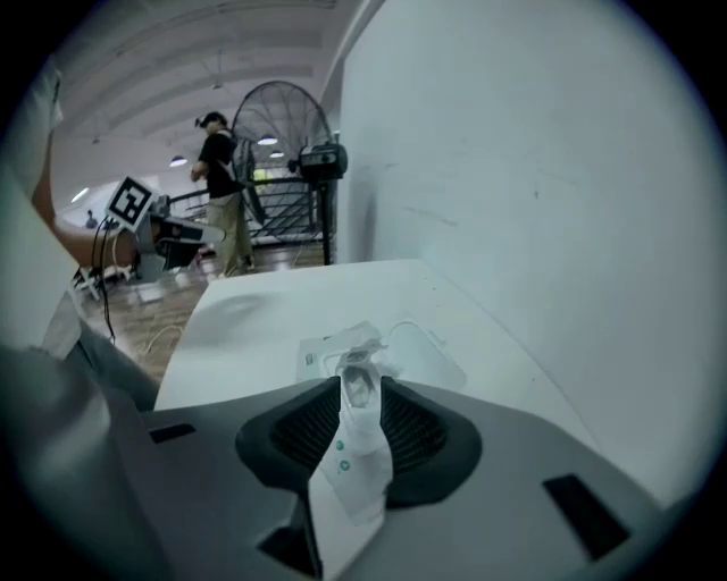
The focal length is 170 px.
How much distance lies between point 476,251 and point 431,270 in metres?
0.144

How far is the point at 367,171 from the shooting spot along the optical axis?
29.71 inches

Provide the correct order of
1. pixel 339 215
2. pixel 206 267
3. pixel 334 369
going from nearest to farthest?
pixel 334 369
pixel 339 215
pixel 206 267

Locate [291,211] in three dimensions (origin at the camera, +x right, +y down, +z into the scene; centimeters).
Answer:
(-103.8, -119.1, 223.0)

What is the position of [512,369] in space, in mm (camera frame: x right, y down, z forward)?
(242, 122, 212)

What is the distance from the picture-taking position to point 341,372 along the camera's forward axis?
0.495ft

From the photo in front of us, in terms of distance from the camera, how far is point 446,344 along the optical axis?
0.252 meters

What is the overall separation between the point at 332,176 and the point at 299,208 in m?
1.955

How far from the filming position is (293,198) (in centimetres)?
211.8

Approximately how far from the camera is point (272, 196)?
78.63 inches

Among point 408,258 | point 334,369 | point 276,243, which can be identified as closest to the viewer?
point 334,369

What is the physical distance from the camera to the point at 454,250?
38.4cm

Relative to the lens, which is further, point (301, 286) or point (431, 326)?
point (301, 286)

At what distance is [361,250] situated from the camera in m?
1.019

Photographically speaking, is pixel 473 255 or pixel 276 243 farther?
pixel 276 243

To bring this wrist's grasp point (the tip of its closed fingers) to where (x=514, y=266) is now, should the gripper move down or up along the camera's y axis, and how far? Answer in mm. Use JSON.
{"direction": "up", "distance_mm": 104}

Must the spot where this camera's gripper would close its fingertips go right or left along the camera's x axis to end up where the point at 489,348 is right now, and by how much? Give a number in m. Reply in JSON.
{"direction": "right", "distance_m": 0.219}

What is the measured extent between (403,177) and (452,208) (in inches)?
9.87

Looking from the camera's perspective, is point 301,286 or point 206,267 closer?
point 301,286

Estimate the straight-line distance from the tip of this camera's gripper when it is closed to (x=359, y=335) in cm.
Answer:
9.8

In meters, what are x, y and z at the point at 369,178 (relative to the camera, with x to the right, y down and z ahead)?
(0.031, -0.567, 0.749)

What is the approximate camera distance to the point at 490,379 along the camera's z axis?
0.664 ft

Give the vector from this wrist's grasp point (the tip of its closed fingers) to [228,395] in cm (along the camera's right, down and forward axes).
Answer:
(-15.4, 6.9, 5.0)

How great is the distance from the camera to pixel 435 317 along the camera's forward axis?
11.91 inches

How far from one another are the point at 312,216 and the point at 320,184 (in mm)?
1944

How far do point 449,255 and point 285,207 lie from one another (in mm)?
2472

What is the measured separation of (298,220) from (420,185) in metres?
2.347
